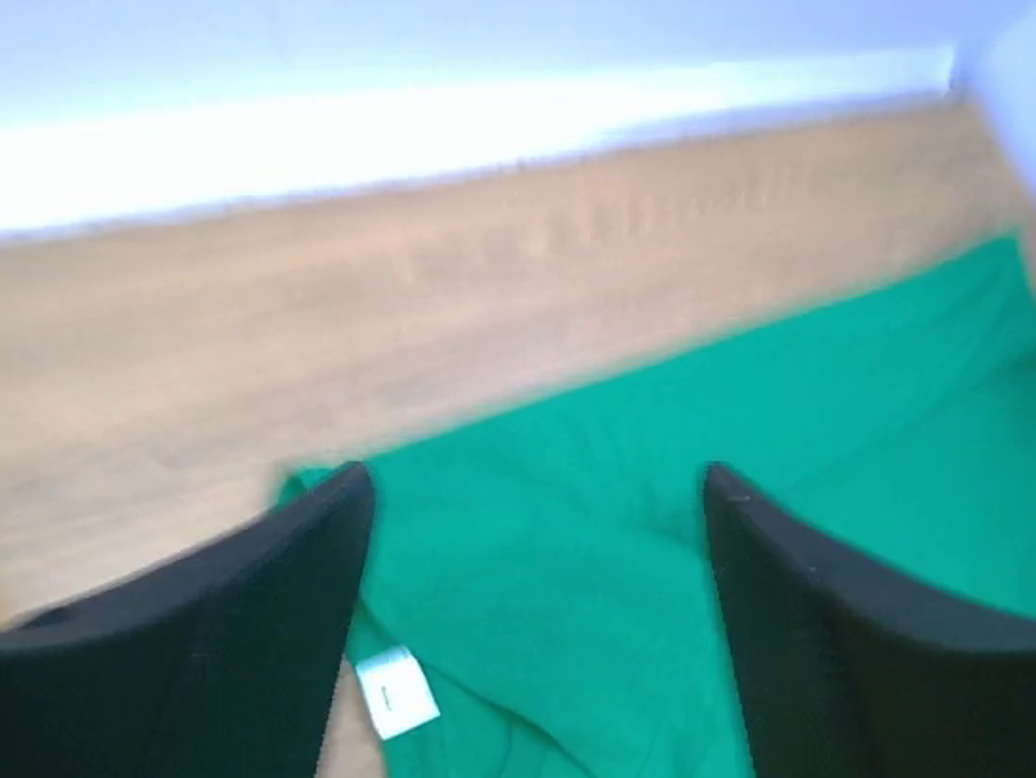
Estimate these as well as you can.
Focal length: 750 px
Q: Relative to the green cloth at <921, 414>, is the camera's pointing error a rightward one?
A: No
Q: After a quarter turn to the right, which edge would the green cloth at <921, 414> be closer to, the top or bottom?
A: Bottom
